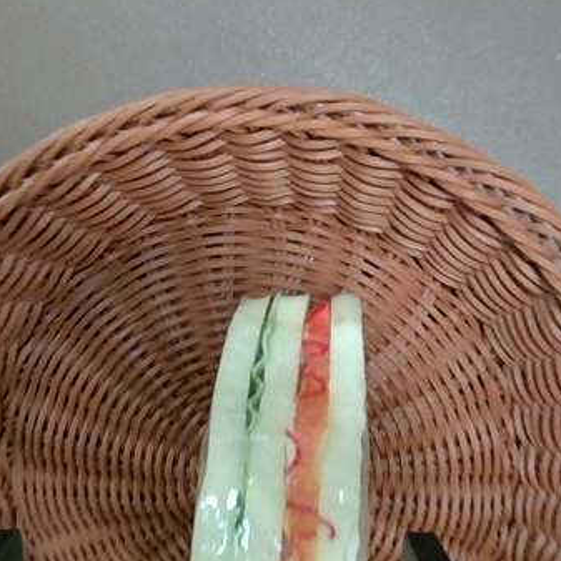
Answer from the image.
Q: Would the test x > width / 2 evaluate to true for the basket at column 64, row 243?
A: no
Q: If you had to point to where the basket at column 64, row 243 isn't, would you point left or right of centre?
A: right
